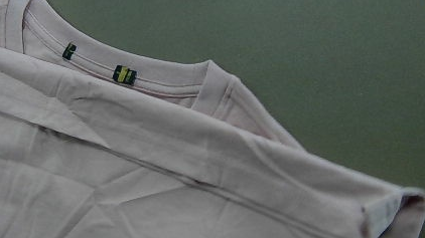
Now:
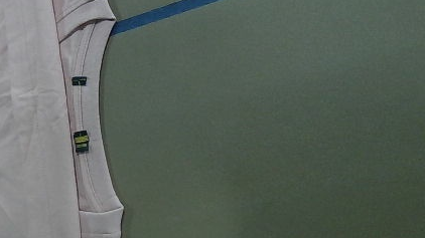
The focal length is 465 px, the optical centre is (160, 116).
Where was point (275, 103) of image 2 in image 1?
[230, 36]
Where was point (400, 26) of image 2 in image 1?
out of view
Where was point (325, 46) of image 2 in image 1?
out of view
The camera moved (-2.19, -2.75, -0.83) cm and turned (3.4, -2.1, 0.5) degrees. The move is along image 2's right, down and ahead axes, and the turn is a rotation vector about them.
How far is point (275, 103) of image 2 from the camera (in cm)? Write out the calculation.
In image 1: (230, 36)
Lens distortion: small
Corrected for the turn = (230, 36) rotated by (-3.4, 2.1, -0.5) degrees = (246, 63)
Disparity in y = 63 - 103 = -40 px
Pixels from centre = 63 - 116 = -53 px
Depth = (focal length * move down - pixels from centre * move ahead) / disparity = (465 * (-2.75) - (-53) * (-0.83)) / (-40) = (-1278.75 - 43.99) / (-40) = -1322.74 / (-40) = 33.1 cm
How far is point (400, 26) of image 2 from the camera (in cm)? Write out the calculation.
In image 1: out of view, so can't triangulate
Depth by eye: about 31.3 cm
